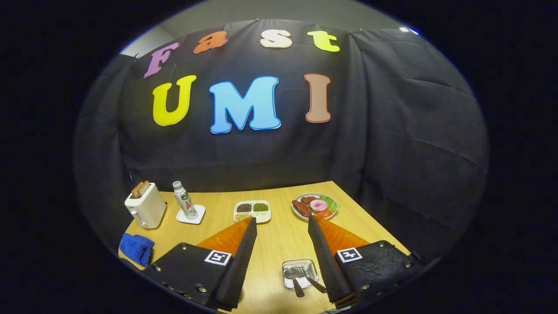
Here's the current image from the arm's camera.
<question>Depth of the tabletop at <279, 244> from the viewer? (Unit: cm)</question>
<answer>It's about 41.5 centimetres away.</answer>
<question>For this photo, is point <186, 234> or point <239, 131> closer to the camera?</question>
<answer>Pretty sure it's point <186, 234>.</answer>
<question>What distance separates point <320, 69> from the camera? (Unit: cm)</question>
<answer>Somewhere near 64.9 centimetres.</answer>
